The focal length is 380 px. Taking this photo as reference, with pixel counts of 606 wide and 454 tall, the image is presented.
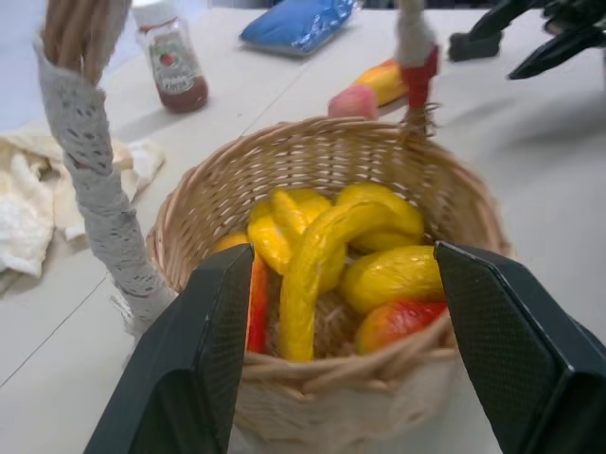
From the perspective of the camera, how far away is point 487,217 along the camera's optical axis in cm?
19.3

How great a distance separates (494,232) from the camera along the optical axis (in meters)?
0.185

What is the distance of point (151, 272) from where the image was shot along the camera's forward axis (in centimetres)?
13.6

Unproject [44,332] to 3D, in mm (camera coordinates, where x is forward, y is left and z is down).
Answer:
(298, 205, 84)

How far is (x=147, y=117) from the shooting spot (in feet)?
1.713

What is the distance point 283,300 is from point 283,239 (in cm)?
5.4

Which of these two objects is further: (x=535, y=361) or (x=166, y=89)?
(x=166, y=89)

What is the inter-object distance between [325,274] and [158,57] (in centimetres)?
37.5

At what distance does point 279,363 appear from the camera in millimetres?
146

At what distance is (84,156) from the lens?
0.342 feet

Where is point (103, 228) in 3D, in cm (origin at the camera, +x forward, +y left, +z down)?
(11.6, 6.1, 0.0)

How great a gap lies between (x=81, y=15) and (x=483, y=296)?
11.5 centimetres

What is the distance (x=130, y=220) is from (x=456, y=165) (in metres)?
0.187

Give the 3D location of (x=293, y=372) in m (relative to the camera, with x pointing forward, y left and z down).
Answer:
(0.144, 0.003, 0.055)

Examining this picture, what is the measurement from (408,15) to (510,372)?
0.575 feet

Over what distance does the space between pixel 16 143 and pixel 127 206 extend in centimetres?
40.1

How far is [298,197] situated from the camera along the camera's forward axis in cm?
28.6

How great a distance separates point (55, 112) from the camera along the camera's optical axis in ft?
0.323

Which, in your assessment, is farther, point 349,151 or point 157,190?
point 157,190

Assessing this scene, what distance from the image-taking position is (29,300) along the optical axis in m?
0.324

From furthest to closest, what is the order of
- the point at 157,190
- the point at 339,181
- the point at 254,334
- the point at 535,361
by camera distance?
the point at 157,190
the point at 339,181
the point at 254,334
the point at 535,361

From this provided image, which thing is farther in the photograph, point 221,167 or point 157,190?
point 157,190

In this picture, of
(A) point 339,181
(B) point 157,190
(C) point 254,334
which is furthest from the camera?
(B) point 157,190
